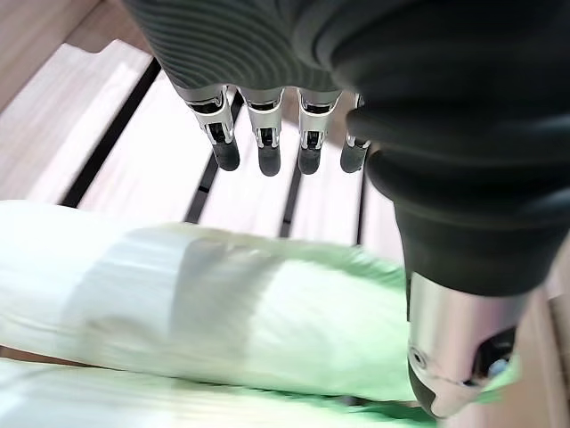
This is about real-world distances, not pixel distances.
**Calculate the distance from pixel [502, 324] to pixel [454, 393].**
Best guess: 0.029 meters.

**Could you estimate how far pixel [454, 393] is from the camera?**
Maybe 0.086 meters.

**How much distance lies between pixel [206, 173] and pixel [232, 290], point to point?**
roughly 0.116 meters

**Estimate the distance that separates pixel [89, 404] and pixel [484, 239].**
Close to 0.215 meters.

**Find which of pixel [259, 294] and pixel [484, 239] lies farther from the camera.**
I think pixel [259, 294].

